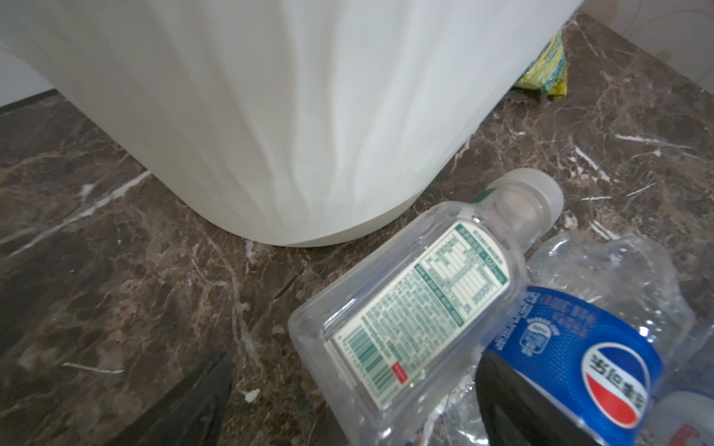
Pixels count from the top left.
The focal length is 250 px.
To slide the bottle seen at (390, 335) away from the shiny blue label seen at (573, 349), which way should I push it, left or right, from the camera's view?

Left

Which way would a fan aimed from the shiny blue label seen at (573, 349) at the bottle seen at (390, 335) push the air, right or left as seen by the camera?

Left

